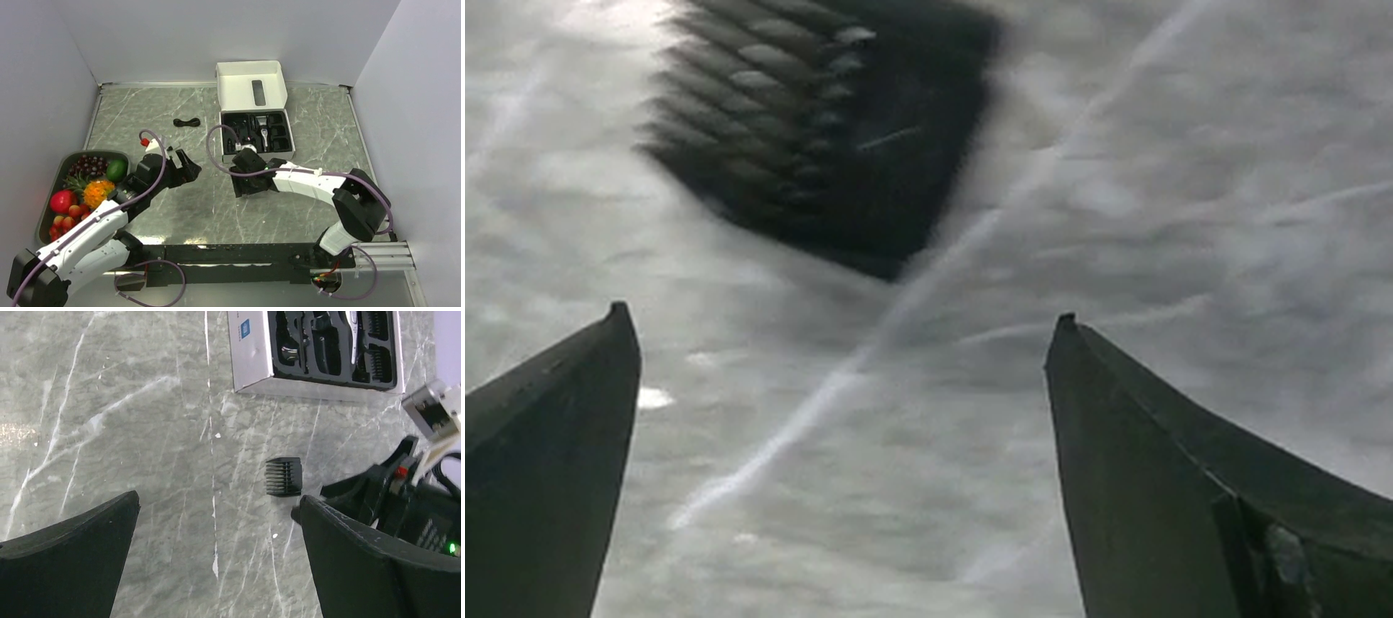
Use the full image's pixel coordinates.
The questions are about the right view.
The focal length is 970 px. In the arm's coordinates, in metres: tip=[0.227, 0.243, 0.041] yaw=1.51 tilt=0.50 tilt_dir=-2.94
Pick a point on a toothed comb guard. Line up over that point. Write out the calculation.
Toothed comb guard: pixel (820, 104)
Where the gripper would land: (864, 280)
Offset right in the image: about -0.007 m
Offset up in the image: about 0.032 m
Image right, in the arm's axes = (cos(yaw), sin(yaw)) = (cos(1.51), sin(1.51)) = (0.061, 0.998)
Image up, in the arm's axes = (-sin(yaw), cos(yaw)) = (-0.998, 0.061)
Move = offset right * image right + offset up * image up = -0.007 * (0.061, 0.998) + 0.032 * (-0.998, 0.061) = (-0.032, -0.005) m
Goal = tip + move = (0.227, 0.243) + (-0.032, -0.005) = (0.195, 0.238) m
Length of the move = sqrt((-0.032)^2 + (-0.005)^2) = 0.032 m
Lined up before the move (within 0.02 m)? 0.032 >= 0.02, so no
